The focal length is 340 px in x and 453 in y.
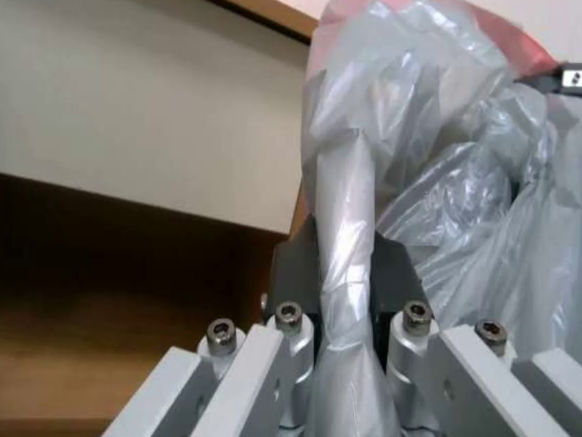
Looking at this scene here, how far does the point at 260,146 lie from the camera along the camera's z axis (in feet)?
1.069

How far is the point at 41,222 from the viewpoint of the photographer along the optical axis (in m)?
0.591

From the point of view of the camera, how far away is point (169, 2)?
272mm

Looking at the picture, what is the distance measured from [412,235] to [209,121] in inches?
8.41

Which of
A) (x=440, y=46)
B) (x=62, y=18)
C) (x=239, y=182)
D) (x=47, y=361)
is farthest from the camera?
(x=47, y=361)

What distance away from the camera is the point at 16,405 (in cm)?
37.5

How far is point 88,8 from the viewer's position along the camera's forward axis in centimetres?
26.1

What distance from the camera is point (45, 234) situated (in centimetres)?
59.6

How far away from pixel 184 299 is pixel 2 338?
244 mm

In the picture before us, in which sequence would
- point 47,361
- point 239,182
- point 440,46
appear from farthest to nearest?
point 47,361, point 239,182, point 440,46

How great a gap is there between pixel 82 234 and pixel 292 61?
500 mm

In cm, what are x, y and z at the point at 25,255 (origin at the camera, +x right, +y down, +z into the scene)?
(-43.2, 4.5, 55.7)

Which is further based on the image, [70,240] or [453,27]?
[70,240]

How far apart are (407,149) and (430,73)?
2.7 cm

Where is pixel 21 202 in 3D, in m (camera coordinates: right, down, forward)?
(-0.452, -0.019, 0.574)

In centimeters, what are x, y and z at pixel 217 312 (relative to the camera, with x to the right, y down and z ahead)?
(-12.9, 12.5, 59.7)

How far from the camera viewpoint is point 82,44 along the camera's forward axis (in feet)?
0.877

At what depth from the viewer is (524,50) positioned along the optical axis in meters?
0.236

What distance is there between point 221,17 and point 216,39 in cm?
1.4

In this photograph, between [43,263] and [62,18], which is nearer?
[62,18]

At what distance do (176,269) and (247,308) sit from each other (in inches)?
7.82

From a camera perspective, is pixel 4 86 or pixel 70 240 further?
pixel 70 240

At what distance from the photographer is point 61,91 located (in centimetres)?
27.3
